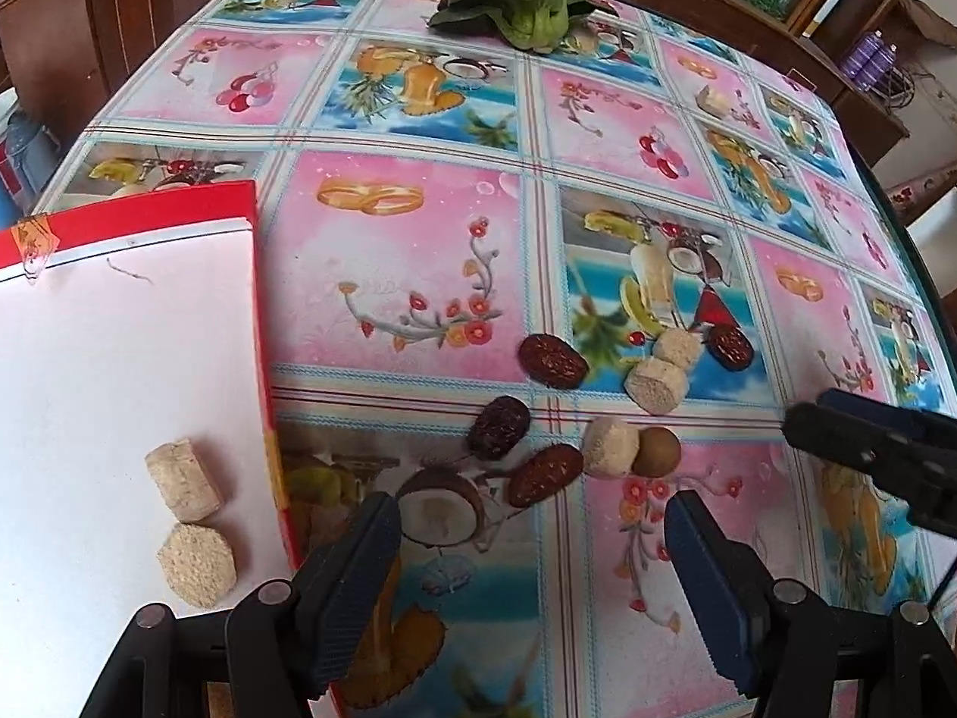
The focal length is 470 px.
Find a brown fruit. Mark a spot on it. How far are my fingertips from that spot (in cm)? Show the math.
Where the fingertips would meet: at (530, 496), depth ≈ 13.1 cm
Brown fruit: at (658, 458), depth ≈ 17.9 cm
Ahead = object depth - fingertip depth = 17.9 - 13.1 = 4.8 cm
Right of the fingertips ≈ 5.0 cm
Down from the fingertips ≈ -0.2 cm
Total distance = √(ahead² + right² + down²) = √(4.8² + 5.0² + (-0.2)²) = 6.9 cm
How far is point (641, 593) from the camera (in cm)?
17.1
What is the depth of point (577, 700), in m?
0.145
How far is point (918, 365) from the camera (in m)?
0.331
